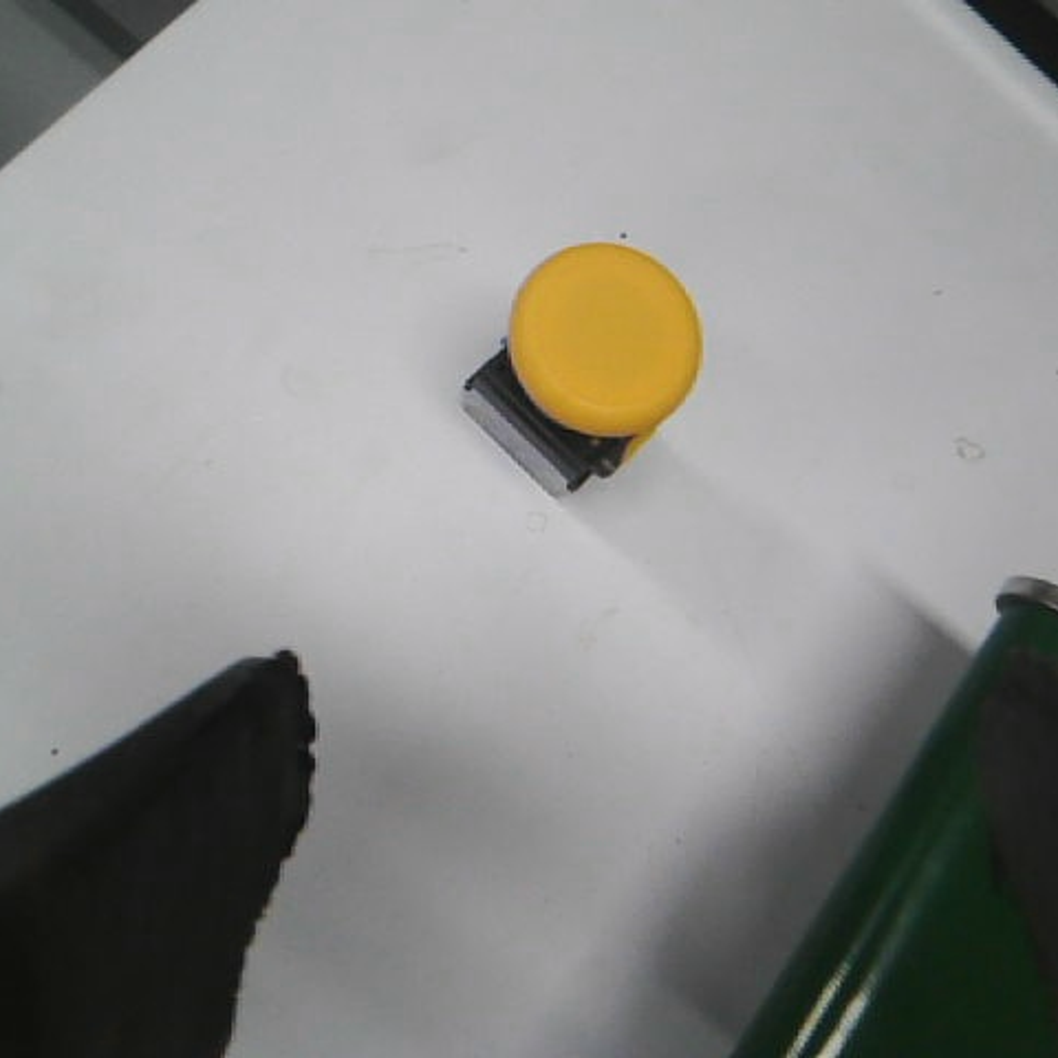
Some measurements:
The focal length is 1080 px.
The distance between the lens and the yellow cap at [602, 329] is 20.6 cm.
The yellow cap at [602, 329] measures 3.7 cm across.
